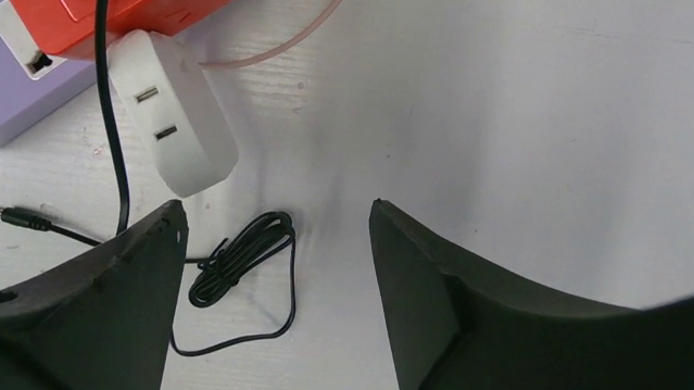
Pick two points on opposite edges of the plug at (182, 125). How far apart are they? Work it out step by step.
Real span ~ 5.3 cm
Endpoints: (132, 31), (213, 184)
Span in the image = sqrt((213 - 132)**2 + (184 - 31)**2) = 173 px
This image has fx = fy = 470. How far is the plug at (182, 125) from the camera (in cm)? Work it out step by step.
Distance from the camera = focal length * real span / span in the image = 470 * 5.3 / 173 = 14.4 cm
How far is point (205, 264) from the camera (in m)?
0.24
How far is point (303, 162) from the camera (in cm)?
23.0
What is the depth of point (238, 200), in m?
0.23
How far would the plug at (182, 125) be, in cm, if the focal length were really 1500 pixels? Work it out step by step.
Distance from the camera = focal length * real span / span in the image = 1500 * 5.3 / 173 = 46.0 cm
